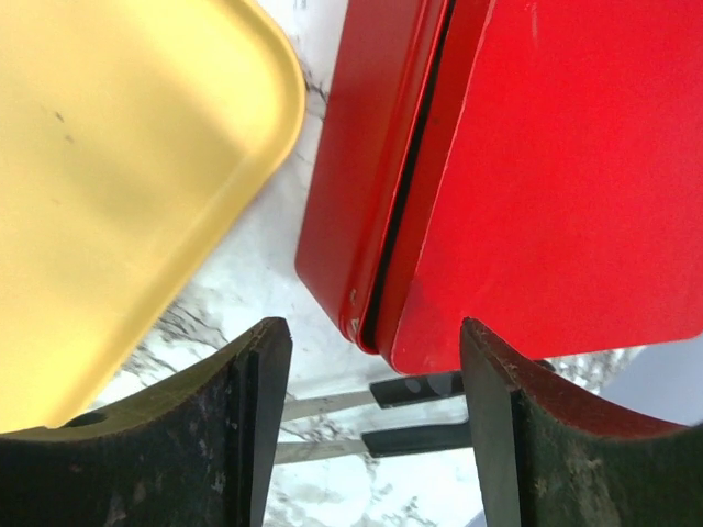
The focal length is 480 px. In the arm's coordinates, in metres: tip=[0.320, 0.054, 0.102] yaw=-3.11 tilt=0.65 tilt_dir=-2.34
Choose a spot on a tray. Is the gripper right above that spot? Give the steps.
Tray: at (114, 109)
Where the gripper would land: (295, 246)
Gap right in the image: about -0.058 m
Gap up in the image: about 0.062 m
Image right, in the arm's axes = (cos(yaw), sin(yaw)) = (cos(-3.11), sin(-3.11)) = (-1.000, -0.032)
Image up, in the arm's axes = (-sin(yaw), cos(yaw)) = (0.032, -1.000)
Move = gap right * image right + gap up * image up = -0.058 * (-1.000, -0.032) + 0.062 * (0.032, -1.000) = (0.060, -0.060) m
New position = tip + move = (0.320, 0.054) + (0.060, -0.060) = (0.380, -0.006) m
Distance to move = sqrt(0.060^2 + (-0.060)^2) = 0.085 m
Lined up (within 0.02 m)? 0.085 >= 0.02, so no
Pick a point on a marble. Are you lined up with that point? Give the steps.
Marble: at (354, 491)
Where the gripper would land: (295, 246)
Gap right in the image: about 0.027 m
Gap up in the image: about -0.189 m
Image right, in the arm's axes = (cos(yaw), sin(yaw)) = (cos(-3.11), sin(-3.11)) = (-1.000, -0.032)
Image up, in the arm's axes = (-sin(yaw), cos(yaw)) = (0.032, -1.000)
Move = gap right * image right + gap up * image up = 0.027 * (-1.000, -0.032) + (-0.189) * (0.032, -1.000) = (-0.033, 0.188) m
New position = tip + move = (0.320, 0.054) + (-0.033, 0.188) = (0.287, 0.242) m
Distance to move = sqrt((-0.033)^2 + 0.188^2) = 0.191 m
Lined up (within 0.02 m)? 0.191 >= 0.02, so no
